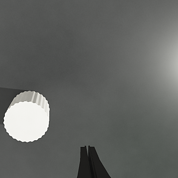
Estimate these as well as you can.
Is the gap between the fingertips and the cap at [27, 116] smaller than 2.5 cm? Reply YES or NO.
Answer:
NO
